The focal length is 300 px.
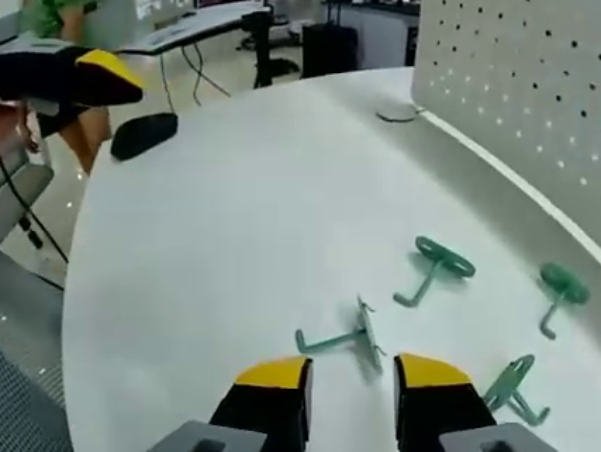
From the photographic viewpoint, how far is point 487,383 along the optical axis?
0.402ft

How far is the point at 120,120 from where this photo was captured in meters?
2.671

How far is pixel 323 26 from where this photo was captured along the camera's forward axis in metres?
2.124

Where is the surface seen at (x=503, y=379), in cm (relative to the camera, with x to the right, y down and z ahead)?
(10.3, 8.4, 11.5)

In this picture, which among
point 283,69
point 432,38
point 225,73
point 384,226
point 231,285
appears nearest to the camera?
point 231,285

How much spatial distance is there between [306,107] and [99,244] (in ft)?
0.958

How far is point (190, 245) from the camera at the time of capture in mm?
218

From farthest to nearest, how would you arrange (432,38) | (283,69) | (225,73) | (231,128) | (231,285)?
(225,73)
(283,69)
(231,128)
(432,38)
(231,285)

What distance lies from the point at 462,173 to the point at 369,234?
4.89 inches

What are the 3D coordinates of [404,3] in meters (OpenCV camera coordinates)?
(0.875, -2.100, 2.088)

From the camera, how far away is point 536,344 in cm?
13.0

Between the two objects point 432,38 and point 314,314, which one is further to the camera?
point 432,38

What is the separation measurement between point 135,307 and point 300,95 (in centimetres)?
35.0

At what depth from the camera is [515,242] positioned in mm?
186

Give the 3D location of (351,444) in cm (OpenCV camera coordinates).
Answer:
(1.9, 10.7, 11.6)

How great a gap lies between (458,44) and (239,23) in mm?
427

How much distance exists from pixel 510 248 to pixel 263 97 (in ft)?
1.215

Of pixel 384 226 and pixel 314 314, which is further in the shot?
pixel 384 226

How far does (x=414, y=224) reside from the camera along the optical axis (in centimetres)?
21.1

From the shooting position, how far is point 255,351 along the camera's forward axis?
0.515 ft

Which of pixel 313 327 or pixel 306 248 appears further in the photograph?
pixel 306 248

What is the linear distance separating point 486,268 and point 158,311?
8.90 inches

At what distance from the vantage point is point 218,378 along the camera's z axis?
0.147 m
